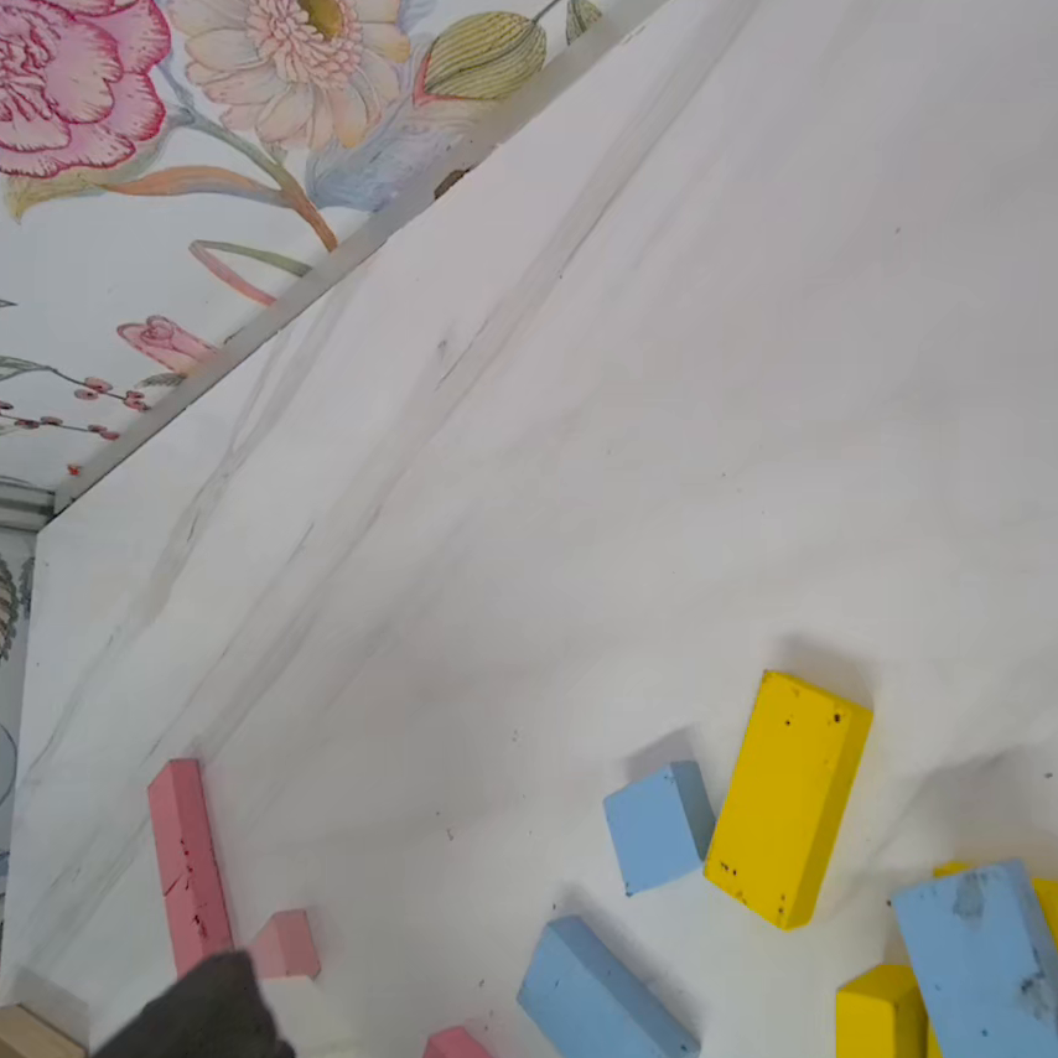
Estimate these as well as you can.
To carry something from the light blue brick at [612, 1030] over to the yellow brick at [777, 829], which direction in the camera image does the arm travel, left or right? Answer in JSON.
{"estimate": "right"}
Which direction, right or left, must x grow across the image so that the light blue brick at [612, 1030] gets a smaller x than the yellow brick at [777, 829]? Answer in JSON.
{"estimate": "right"}
